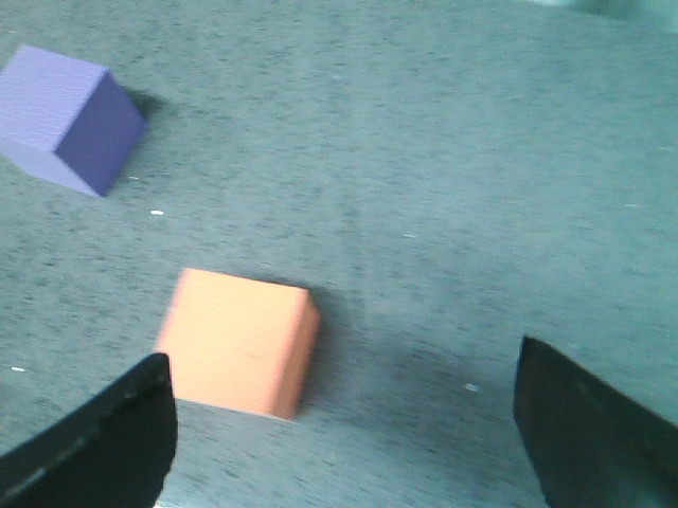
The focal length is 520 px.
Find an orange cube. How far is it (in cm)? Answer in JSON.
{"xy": [238, 340], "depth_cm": 23.8}
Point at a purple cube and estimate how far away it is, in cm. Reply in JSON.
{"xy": [70, 118], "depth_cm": 28.6}
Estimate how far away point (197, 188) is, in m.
0.336
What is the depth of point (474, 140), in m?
0.338
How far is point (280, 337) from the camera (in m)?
0.237
